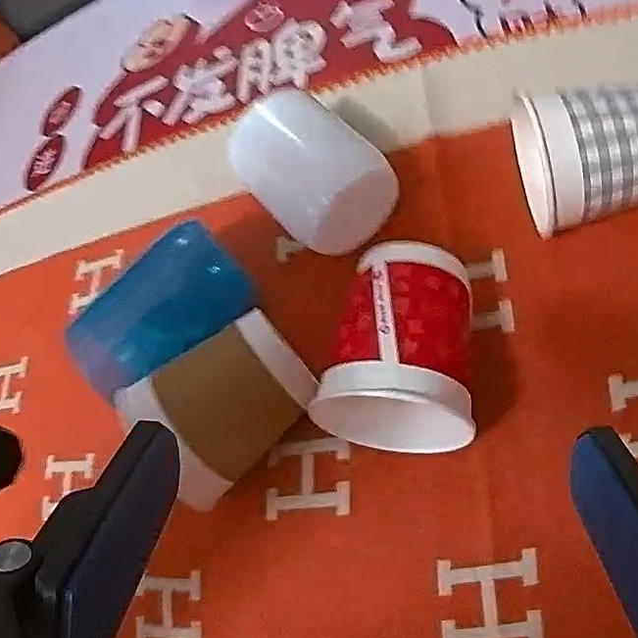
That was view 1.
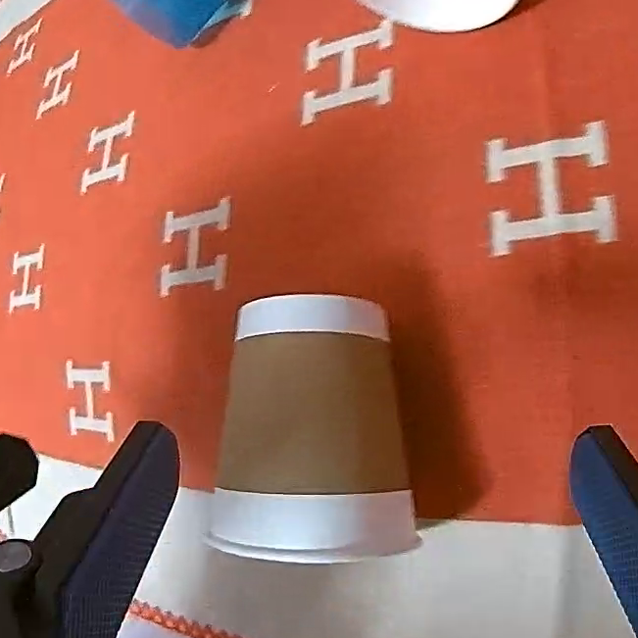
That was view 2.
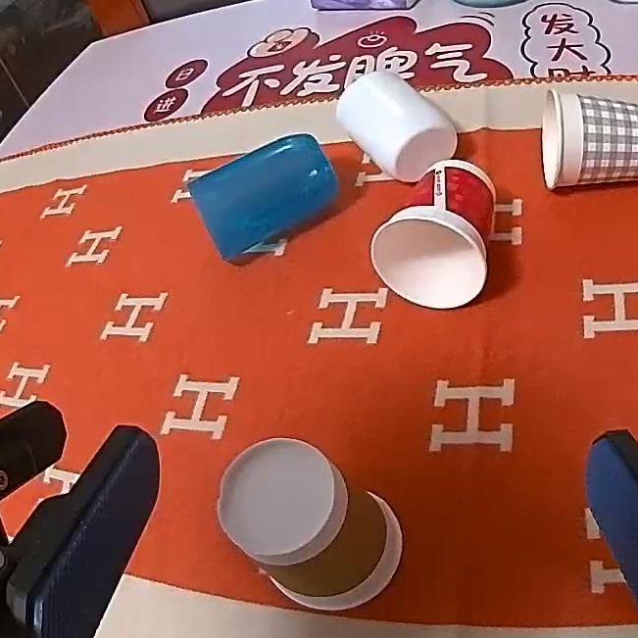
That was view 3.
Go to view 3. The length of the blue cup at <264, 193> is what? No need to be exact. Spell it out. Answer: one hundred four millimetres
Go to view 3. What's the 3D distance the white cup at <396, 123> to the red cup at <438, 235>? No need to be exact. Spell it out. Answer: one hundred twenty-seven millimetres
